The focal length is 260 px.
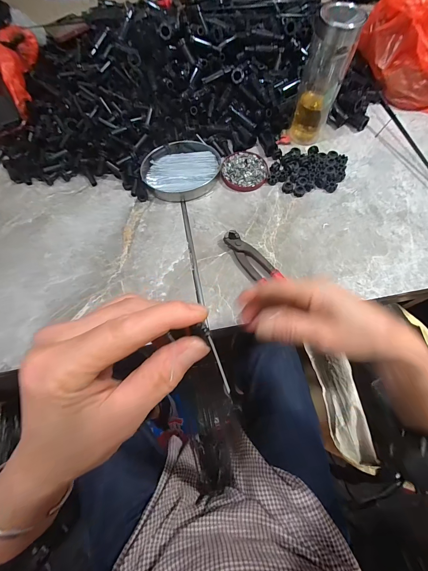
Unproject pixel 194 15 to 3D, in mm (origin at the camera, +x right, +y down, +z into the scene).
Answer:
(-38, -526, 509)

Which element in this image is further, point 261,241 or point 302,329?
point 261,241

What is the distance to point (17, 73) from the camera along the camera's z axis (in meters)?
0.490

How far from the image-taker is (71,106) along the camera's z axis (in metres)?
0.494

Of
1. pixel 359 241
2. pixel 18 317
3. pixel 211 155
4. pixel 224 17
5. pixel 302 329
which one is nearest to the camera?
pixel 302 329

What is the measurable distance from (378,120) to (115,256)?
563mm

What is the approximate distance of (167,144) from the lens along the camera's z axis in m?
0.455

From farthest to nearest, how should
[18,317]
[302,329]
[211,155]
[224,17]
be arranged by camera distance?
[224,17], [211,155], [18,317], [302,329]

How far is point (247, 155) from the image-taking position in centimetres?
47.3

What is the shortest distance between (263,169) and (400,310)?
0.376m

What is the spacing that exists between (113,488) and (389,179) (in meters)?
0.714

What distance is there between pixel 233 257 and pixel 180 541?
42.4 cm

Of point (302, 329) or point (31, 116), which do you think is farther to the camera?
point (31, 116)

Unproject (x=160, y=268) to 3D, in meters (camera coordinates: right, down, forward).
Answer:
(-0.083, -0.026, 0.401)

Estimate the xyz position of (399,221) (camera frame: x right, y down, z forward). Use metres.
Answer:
(0.306, -0.104, 0.430)

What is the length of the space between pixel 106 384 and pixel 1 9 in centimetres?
85.8

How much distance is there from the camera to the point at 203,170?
0.459 metres

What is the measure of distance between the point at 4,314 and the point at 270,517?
1.611 ft

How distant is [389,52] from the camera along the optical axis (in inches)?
19.14

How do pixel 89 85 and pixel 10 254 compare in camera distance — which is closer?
pixel 10 254

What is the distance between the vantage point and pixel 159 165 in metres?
0.455

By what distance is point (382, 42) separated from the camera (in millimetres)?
487

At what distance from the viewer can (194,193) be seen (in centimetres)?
45.2
